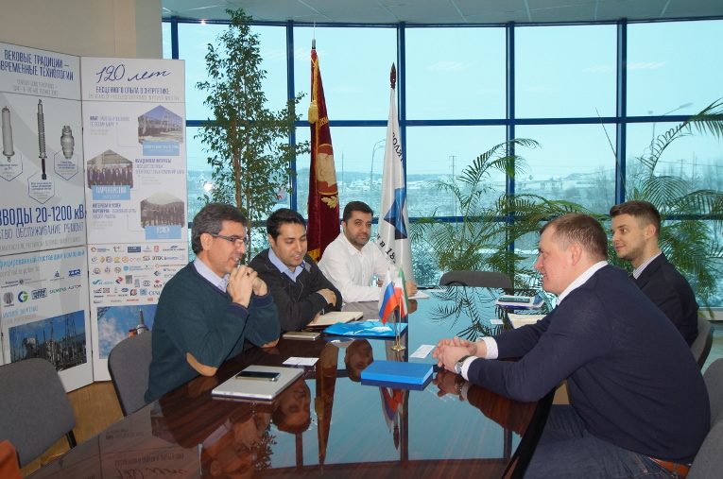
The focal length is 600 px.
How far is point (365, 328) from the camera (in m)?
2.756
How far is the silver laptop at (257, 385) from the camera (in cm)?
193.9
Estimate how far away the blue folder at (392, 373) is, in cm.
202.3
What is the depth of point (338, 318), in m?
3.030
